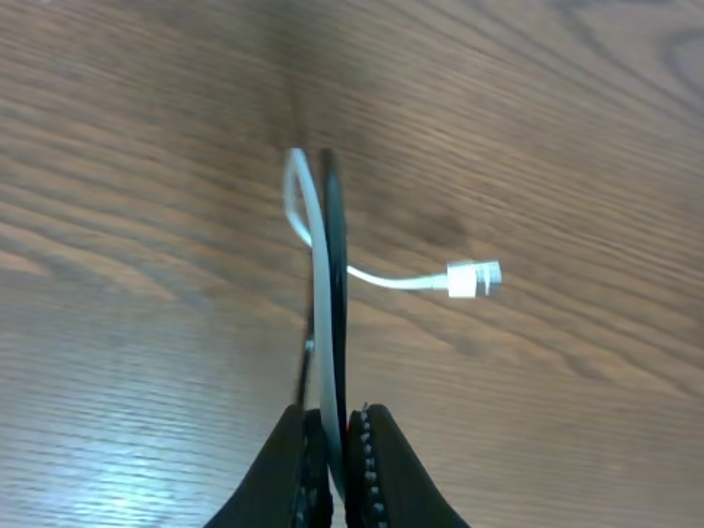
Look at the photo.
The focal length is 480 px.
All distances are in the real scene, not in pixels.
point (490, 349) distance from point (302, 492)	9 in
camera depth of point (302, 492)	3 in
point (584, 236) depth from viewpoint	13 in
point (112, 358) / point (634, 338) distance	13 in
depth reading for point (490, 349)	12 in
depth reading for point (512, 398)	12 in
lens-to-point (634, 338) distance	13 in
